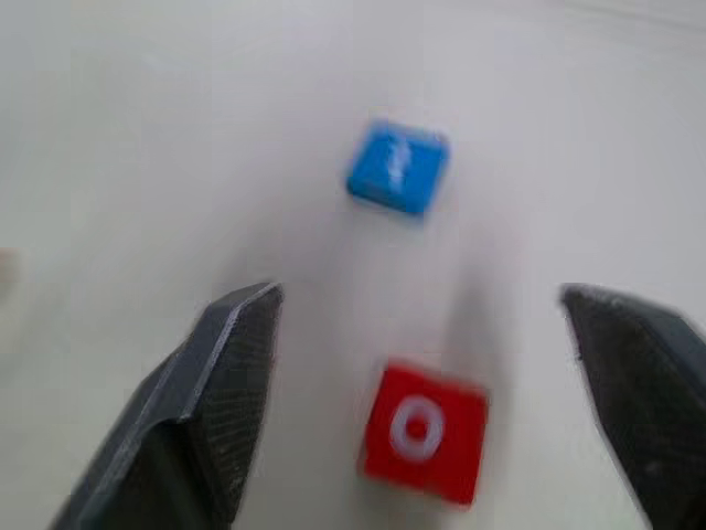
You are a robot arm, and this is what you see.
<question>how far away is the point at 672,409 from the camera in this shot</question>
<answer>6 centimeters.</answer>
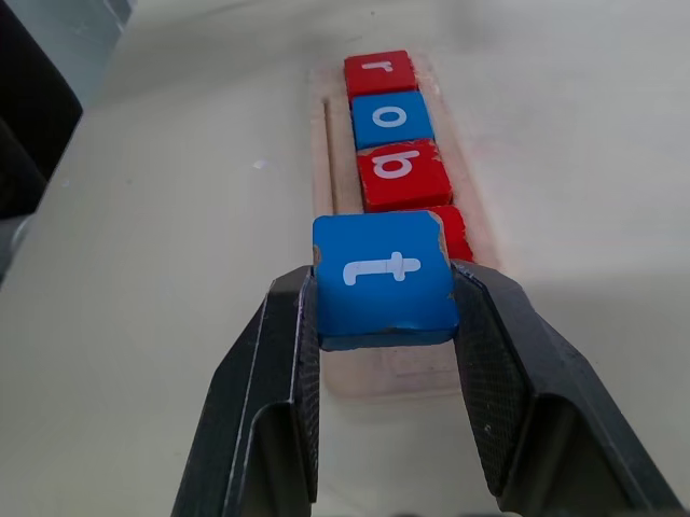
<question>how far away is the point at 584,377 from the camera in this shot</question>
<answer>6 centimeters.</answer>
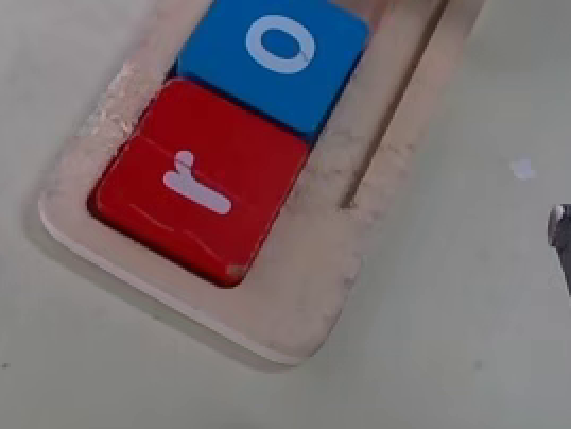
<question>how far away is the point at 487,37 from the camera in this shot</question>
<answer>19 centimeters.</answer>
